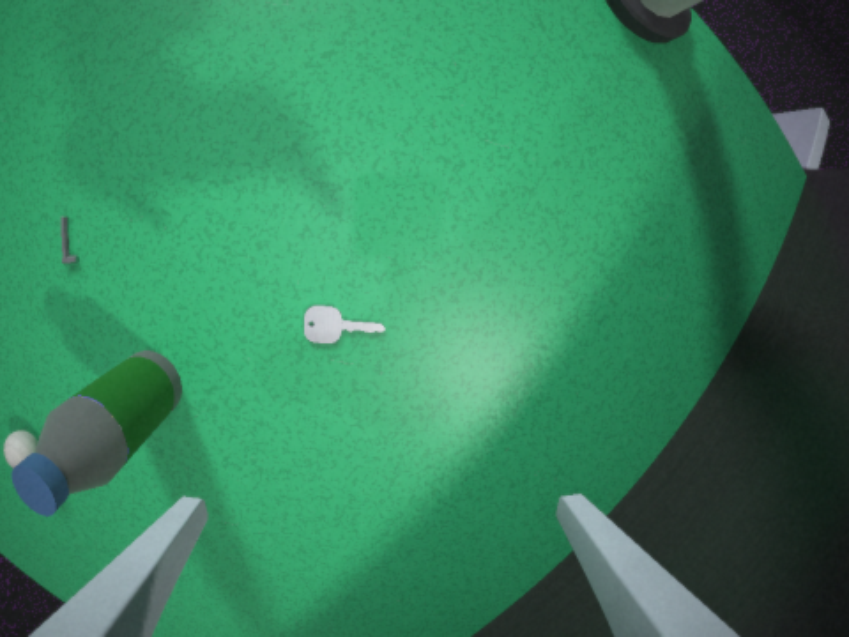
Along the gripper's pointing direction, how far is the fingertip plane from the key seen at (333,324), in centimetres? 18.1 cm.
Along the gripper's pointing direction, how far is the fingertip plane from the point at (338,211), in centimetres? 18.2 cm.
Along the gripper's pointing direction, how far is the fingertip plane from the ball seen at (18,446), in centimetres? 14.1 cm.
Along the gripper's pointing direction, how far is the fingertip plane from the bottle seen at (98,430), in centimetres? 7.3 cm.
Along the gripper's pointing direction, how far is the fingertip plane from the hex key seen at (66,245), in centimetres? 16.7 cm.
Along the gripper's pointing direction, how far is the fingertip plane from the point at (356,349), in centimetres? 18.5 cm.
